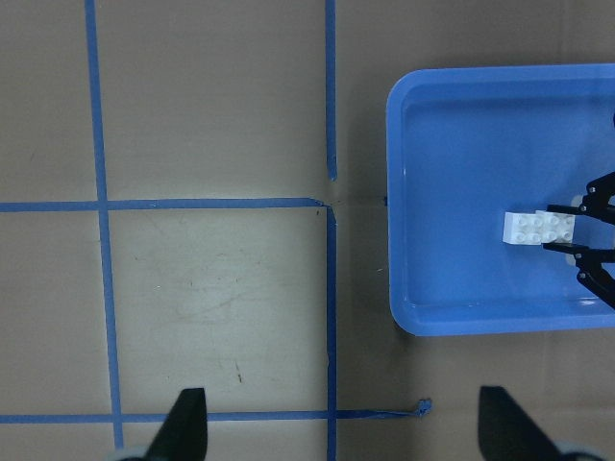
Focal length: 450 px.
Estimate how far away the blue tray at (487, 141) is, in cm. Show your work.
Actual span ~ 26.3 cm
Edges: (500, 67), (505, 331)
Apparent span = sqrt((505 - 500)**2 + (331 - 67)**2) = 264 px
Depth = focal length * actual span / apparent span = 450 * 26.3 / 264 = 44.8 cm
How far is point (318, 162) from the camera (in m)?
0.466
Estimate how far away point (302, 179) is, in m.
0.467
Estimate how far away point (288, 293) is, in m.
0.483
